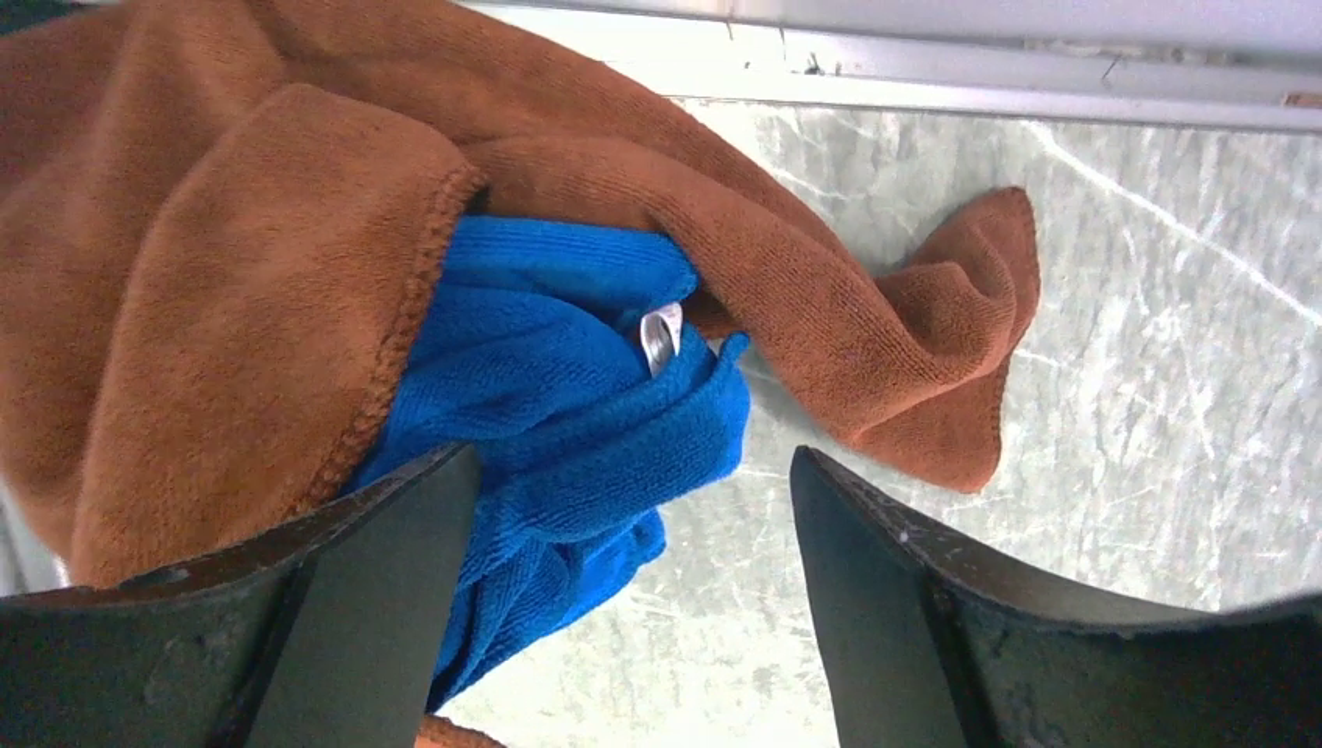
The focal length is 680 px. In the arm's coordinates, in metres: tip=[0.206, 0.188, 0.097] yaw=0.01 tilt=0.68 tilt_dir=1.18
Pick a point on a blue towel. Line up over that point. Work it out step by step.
Blue towel: pixel (599, 440)
Spot straight below the gripper: (617, 436)
Error right in the picture: about -0.004 m
Error up in the picture: about -0.001 m
Picture right, in the arm's axes = (cos(yaw), sin(yaw)) = (cos(0.01), sin(0.01)) = (1.000, 0.010)
Picture up, in the arm's axes = (-sin(yaw), cos(yaw)) = (-0.010, 1.000)
Move = error right * picture right + error up * picture up = -0.004 * (1.000, 0.010) + (-0.001) * (-0.010, 1.000) = (-0.004, -0.001) m
New position = tip + move = (0.206, 0.188) + (-0.004, -0.001) = (0.202, 0.187) m
Length of the move = sqrt((-0.004)^2 + (-0.001)^2) = 0.004 m
Lined up already (within 0.02 m)? 0.004 < 0.02, so yes
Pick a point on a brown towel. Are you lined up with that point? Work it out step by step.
Brown towel: pixel (254, 144)
Spot straight below the gripper: (617, 436)
Error right in the picture: about -0.073 m
Error up in the picture: about 0.067 m
Picture right, in the arm's axes = (cos(yaw), sin(yaw)) = (cos(0.01), sin(0.01)) = (1.000, 0.010)
Picture up, in the arm's axes = (-sin(yaw), cos(yaw)) = (-0.010, 1.000)
Move = error right * picture right + error up * picture up = -0.073 * (1.000, 0.010) + 0.067 * (-0.010, 1.000) = (-0.074, 0.066) m
New position = tip + move = (0.206, 0.188) + (-0.074, 0.066) = (0.132, 0.254) m
Length of the move = sqrt((-0.074)^2 + 0.066^2) = 0.099 m
Lined up (within 0.02 m)? 0.099 >= 0.02, so no
